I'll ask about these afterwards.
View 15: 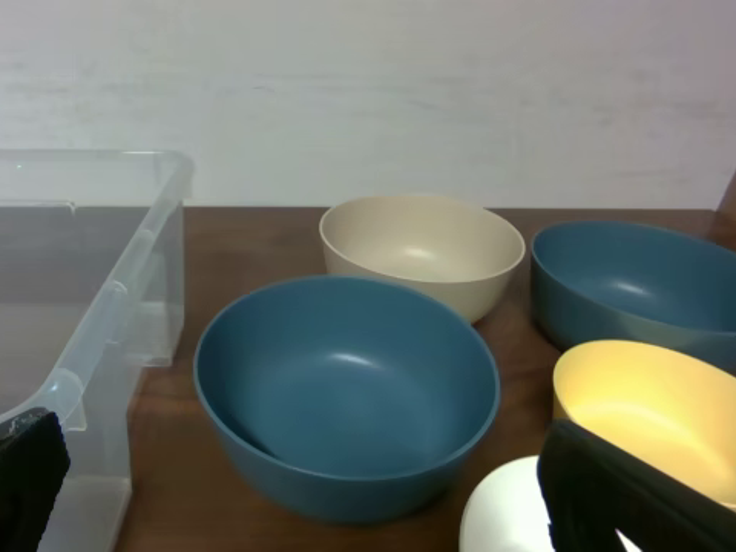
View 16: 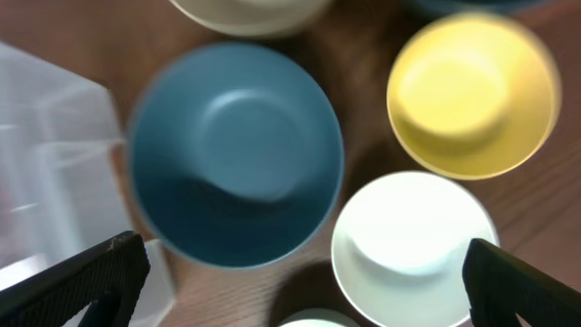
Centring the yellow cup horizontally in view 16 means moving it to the left.
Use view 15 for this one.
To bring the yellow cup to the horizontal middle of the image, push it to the left.
